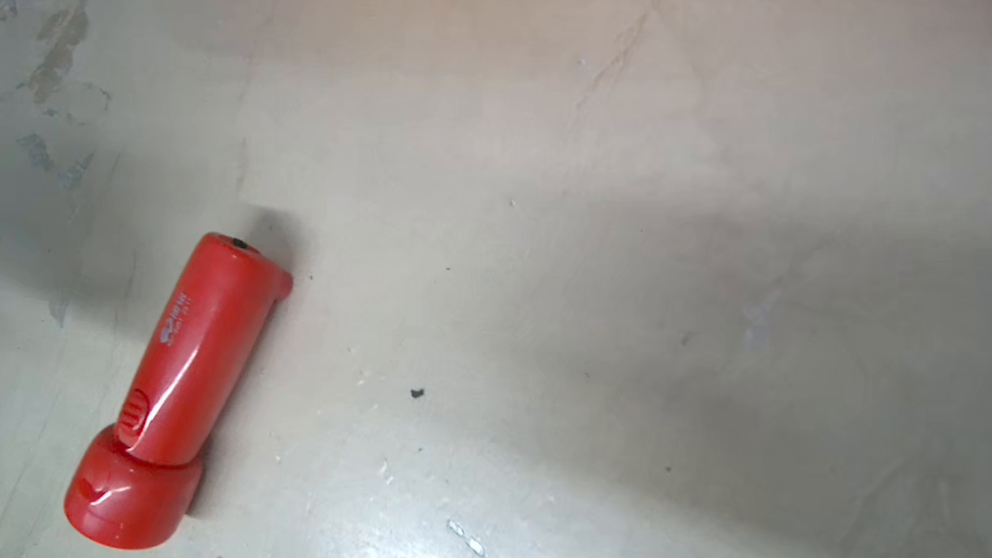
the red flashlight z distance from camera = 9 inches
